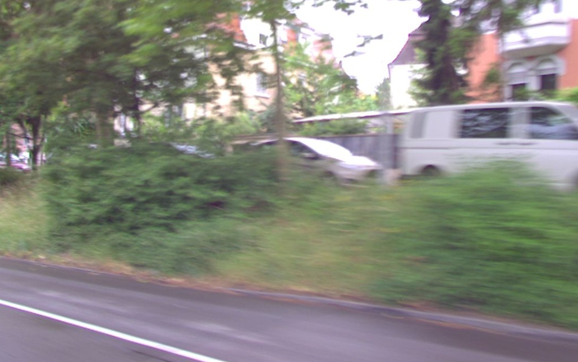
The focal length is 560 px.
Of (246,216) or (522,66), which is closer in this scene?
(246,216)

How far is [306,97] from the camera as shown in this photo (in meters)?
36.9

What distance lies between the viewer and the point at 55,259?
42.1 ft

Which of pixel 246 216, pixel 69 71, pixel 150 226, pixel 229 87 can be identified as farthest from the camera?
pixel 229 87

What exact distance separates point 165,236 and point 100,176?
2.38 metres

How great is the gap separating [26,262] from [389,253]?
9.49m

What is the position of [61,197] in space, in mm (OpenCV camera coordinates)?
(-5641, 405, 13615)

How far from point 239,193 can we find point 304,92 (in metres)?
25.8

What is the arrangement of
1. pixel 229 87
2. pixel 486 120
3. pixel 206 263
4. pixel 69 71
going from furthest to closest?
1. pixel 229 87
2. pixel 69 71
3. pixel 486 120
4. pixel 206 263

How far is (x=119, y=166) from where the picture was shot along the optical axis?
12.2 meters

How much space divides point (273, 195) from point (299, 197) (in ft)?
2.57

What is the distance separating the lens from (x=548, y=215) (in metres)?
6.34

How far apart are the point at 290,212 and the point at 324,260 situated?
247 cm

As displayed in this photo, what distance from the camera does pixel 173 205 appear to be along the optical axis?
11564 millimetres

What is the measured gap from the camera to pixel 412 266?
793 cm

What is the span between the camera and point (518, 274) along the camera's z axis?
6.30 m

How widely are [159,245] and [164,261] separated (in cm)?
34

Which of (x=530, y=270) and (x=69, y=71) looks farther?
(x=69, y=71)

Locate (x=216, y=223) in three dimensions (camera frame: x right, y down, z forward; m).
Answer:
(-1.31, 0.74, 10.02)

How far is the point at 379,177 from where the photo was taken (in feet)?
35.8

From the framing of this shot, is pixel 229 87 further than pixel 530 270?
Yes

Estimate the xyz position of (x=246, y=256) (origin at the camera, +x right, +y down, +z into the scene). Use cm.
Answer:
(-72, 123, 947)

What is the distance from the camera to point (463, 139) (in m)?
10.9
